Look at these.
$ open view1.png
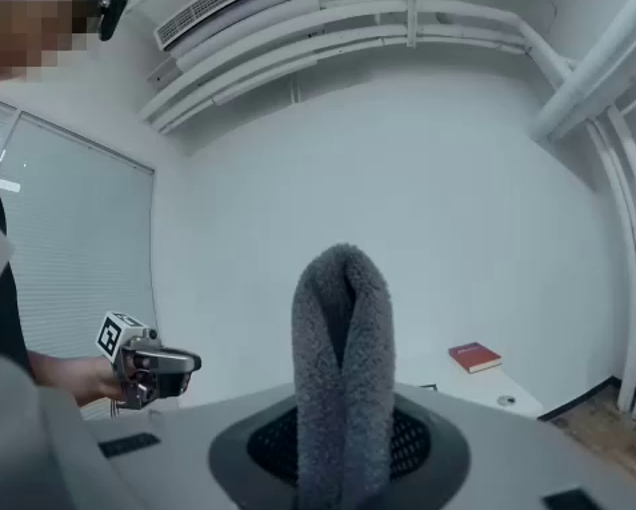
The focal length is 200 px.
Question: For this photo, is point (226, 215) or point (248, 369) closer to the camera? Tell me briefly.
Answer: Point (248, 369), it seems.

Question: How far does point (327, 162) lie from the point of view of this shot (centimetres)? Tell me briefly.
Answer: Roughly 124.2 centimeters.

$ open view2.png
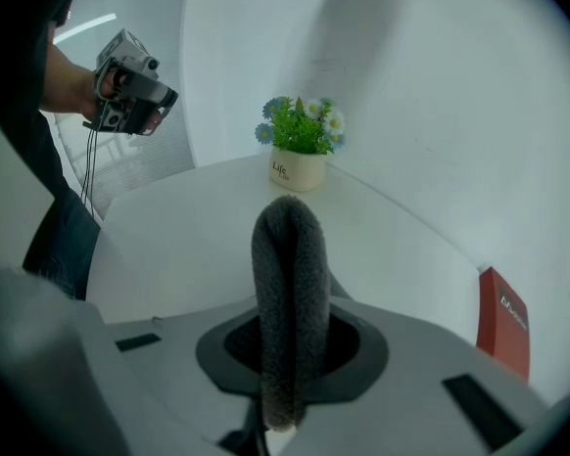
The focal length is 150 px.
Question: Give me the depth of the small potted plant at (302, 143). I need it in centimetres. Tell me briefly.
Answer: It's 25.2 centimeters away.

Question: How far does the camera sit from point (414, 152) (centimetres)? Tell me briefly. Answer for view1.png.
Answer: Estimated at 109.1 centimeters.

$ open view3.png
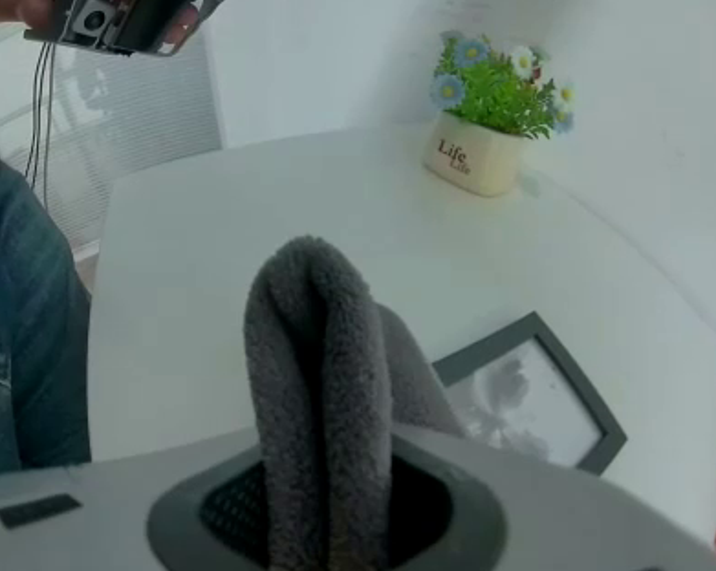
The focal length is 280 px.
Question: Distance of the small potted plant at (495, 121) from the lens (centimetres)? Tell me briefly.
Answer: Depth: 27.6 centimeters.

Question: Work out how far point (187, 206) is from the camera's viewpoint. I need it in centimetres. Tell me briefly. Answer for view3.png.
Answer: Somewhere near 25.2 centimeters.

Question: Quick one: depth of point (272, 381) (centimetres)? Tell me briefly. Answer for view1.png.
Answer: I'd say 115.2 centimeters.

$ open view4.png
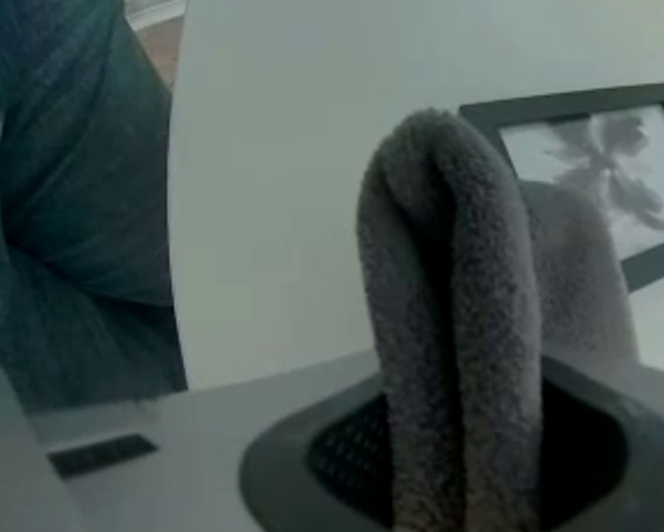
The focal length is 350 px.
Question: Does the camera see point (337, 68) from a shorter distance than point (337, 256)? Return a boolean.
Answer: false

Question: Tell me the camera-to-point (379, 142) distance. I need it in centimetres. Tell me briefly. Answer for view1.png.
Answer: Estimated at 116.2 centimeters.

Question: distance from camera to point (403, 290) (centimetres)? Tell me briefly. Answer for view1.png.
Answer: 101.3 centimeters from the camera.

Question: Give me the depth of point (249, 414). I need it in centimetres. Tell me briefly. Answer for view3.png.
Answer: Point (249, 414) sits about 13.5 centimeters away.

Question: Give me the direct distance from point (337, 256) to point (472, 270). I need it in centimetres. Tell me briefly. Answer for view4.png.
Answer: 9.5 centimeters or so.

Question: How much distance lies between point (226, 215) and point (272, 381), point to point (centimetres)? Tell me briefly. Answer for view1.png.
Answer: Looks like 117.6 centimeters.

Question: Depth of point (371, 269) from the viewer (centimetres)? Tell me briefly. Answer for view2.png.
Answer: 17.7 centimeters or so.

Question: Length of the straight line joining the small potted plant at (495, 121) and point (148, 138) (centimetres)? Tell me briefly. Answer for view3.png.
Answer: Somewhere around 157.6 centimeters.

